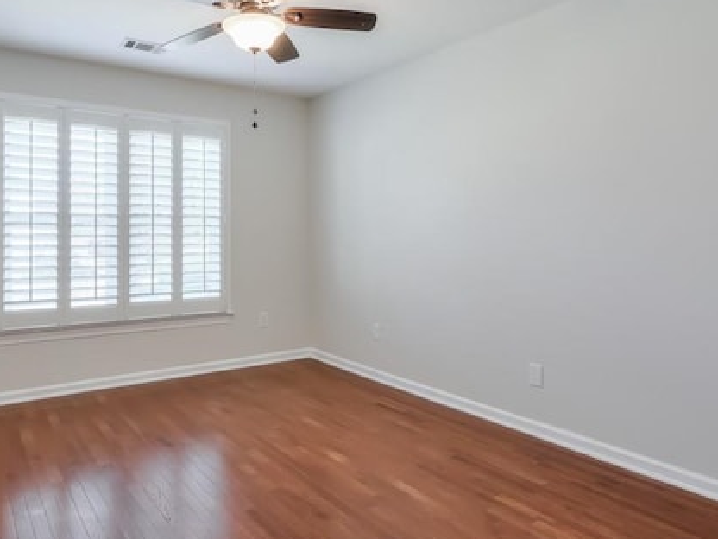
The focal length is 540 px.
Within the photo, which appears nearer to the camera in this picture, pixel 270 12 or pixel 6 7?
pixel 270 12

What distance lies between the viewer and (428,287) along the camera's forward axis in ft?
13.4

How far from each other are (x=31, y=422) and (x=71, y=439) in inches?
18.5

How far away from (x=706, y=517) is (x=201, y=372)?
11.5ft

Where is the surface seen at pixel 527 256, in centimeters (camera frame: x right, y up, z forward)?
(102, 9, 346)

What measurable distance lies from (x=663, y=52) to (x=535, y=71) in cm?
70

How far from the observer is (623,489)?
281cm

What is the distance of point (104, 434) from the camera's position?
3180 millimetres

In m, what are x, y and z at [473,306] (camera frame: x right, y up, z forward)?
(0.76, -0.24, 3.78)

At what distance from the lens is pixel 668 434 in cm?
291

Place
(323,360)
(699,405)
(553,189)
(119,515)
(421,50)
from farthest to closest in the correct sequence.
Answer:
(323,360) → (421,50) → (553,189) → (699,405) → (119,515)

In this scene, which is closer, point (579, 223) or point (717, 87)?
point (717, 87)

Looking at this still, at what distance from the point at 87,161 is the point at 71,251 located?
692mm

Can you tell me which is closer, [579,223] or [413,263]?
[579,223]

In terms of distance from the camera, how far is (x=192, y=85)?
4404mm

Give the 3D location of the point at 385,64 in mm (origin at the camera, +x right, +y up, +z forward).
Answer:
(198, 1612, 4197)

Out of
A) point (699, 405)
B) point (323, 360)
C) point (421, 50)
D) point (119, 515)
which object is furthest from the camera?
point (323, 360)

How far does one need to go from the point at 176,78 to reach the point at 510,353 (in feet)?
11.0

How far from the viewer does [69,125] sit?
3749 mm

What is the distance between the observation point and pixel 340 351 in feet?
16.3

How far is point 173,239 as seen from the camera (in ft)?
14.2

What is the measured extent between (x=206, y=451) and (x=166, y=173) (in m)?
2.33

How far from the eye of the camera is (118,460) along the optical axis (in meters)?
2.84
